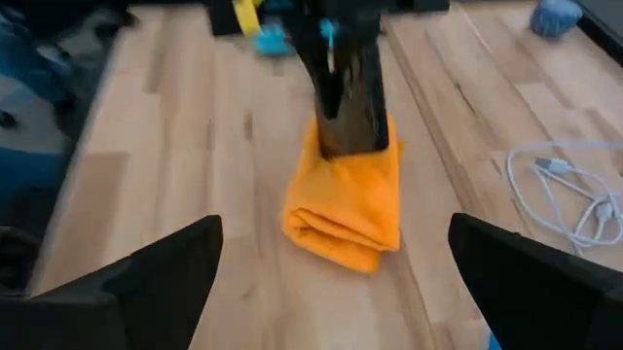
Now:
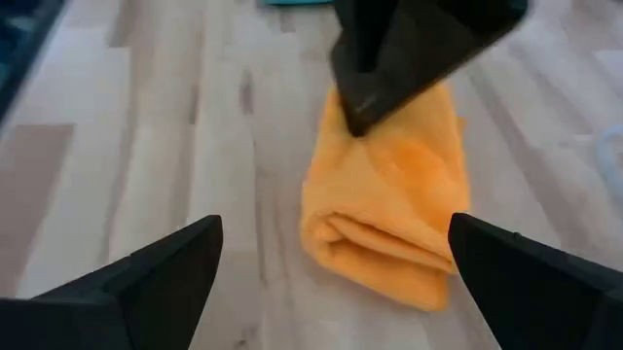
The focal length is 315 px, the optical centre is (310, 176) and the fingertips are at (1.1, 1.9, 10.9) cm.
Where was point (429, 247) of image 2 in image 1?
[367, 230]
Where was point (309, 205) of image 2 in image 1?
[290, 203]
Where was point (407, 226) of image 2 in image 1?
[352, 216]
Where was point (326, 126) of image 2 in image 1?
[305, 151]
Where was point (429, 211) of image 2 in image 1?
[370, 207]
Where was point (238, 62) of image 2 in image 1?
[242, 102]
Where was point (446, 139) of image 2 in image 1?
[387, 160]
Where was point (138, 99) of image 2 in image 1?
[169, 133]
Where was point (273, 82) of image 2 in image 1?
[267, 115]
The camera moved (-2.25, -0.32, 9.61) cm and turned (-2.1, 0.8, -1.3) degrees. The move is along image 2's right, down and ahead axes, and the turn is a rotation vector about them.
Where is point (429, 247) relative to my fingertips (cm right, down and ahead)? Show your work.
Same point in image 1: (367, 230)
Lens distortion: small
Corrected for the turn = (367, 230) rotated by (2.1, -0.8, 1.3) degrees = (361, 219)
Disparity in x = 361 - 429 = -68 px
Pixels from centre = 361 - 310 = 51 px
Depth = (focal length · move right - pixels from centre · move ahead) / disparity = (315 · (-2.25) - 51 · 9.61) / (-68) = (-708.75 - 490.11) / (-68) = -1198.86 / (-68) = 17.6 cm
Right of the camera = (x - centre x) · depth / focal length = (429 - 310) · 17.6 / 315 = 6.6 cm
Down from the camera = (y - centre y) · depth / focal length = (247 - 176) · 17.6 / 315 = 4.0 cm
From the fingertips = (right, down, depth) - fingertips = (6.6, 4.0, 17.6) - (1.1, 1.9, 10.9) = (5.5, 2.1, 6.7) cm
If I closed now, would that point be between the fingertips? no
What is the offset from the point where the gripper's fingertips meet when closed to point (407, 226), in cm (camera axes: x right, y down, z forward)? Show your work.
Same point in image 1: (352, 216)
Lens distortion: small
Corrected for the turn = (352, 216) rotated by (2.1, -0.8, 1.3) degrees = (347, 205)
Disparity in x = 347 - 407 = -60 px
Pixels from centre = 347 - 310 = 37 px
Depth = (focal length · move right - pixels from centre · move ahead) / disparity = (315 · (-2.25) - 37 · 9.61) / (-60) = (-708.75 - 355.57) / (-60) = -1064.32 / (-60) = 17.7 cm
Right of the camera = (x - centre x) · depth / focal length = (407 - 310) · 17.7 / 315 = 5.5 cm
Down from the camera = (y - centre y) · depth / focal length = (226 - 176) · 17.7 / 315 = 2.8 cm
From the fingertips = (right, down, depth) - fingertips = (5.5, 2.8, 17.7) - (1.1, 1.9, 10.9) = (4.4, 0.9, 6.8) cm
If I closed now, would that point be between the fingertips? no
